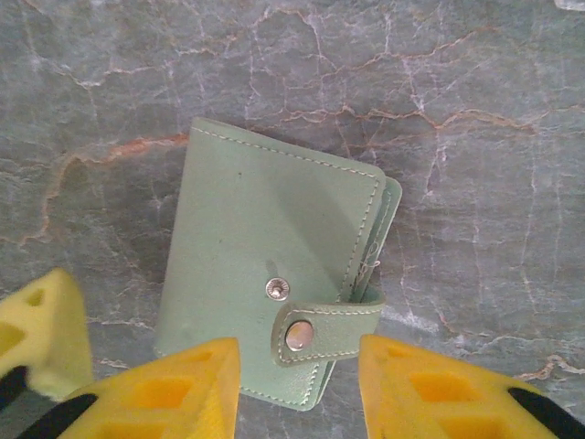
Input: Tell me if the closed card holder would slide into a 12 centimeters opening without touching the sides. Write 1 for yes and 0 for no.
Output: 1
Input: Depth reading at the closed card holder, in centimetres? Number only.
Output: 13.0
